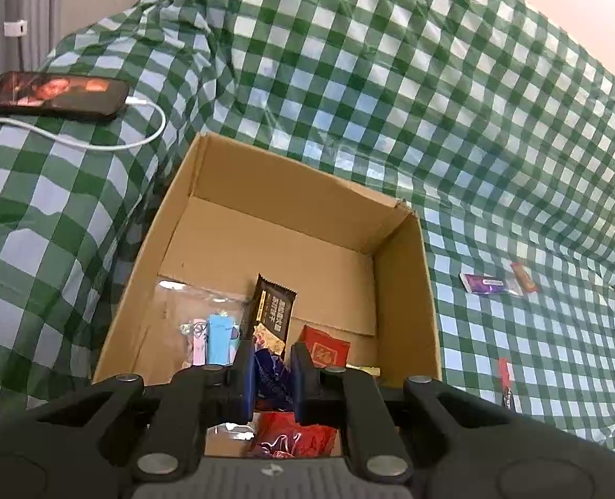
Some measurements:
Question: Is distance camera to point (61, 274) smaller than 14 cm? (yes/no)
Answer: no

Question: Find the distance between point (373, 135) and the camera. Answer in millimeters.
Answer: 674

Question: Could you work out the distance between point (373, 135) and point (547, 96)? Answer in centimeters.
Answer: 37.2

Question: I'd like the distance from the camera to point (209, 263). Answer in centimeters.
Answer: 42.8

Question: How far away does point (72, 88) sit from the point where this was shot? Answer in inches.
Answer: 12.7

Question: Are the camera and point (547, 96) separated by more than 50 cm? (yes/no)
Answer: yes

